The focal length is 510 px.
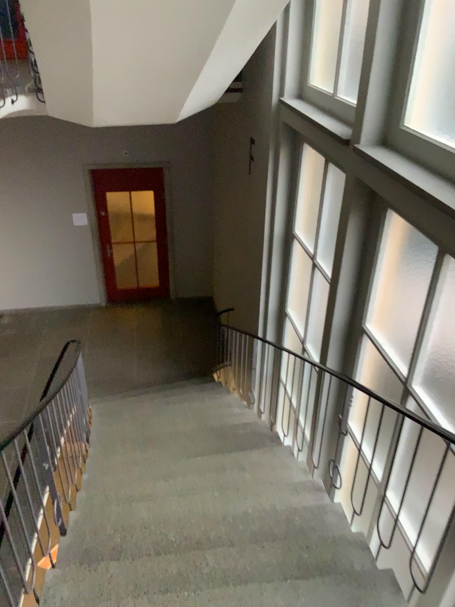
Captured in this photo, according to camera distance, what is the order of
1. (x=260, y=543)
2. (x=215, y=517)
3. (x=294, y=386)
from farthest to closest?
(x=294, y=386)
(x=215, y=517)
(x=260, y=543)

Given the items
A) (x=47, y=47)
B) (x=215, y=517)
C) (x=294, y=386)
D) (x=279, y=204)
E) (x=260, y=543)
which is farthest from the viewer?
(x=279, y=204)

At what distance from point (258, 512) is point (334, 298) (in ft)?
4.66

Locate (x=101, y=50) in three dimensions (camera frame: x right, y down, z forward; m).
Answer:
(-0.77, -1.53, 3.15)

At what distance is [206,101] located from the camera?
4.33 meters

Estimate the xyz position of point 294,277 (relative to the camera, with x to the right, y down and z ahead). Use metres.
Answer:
(0.62, -0.18, 4.68)

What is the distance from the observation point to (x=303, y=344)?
461cm

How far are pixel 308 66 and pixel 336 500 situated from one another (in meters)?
3.26

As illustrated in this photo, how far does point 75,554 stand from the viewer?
8.46ft

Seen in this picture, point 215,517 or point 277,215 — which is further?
point 277,215

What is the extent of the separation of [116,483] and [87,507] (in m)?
0.42

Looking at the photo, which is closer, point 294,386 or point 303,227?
point 294,386

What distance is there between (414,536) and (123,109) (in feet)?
12.1

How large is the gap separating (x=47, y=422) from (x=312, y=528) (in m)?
1.61

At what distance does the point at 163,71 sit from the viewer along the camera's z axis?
3514 millimetres

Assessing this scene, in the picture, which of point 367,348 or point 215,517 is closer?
point 215,517

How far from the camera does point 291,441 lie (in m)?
4.17

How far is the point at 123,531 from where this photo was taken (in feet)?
9.25

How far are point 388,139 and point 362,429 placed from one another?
1.73 metres

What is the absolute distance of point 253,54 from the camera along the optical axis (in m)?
4.29

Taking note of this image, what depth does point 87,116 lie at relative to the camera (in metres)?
4.36

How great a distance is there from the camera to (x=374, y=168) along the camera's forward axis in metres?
2.74

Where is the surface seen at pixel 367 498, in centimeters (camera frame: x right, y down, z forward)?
(77, 110, 280)
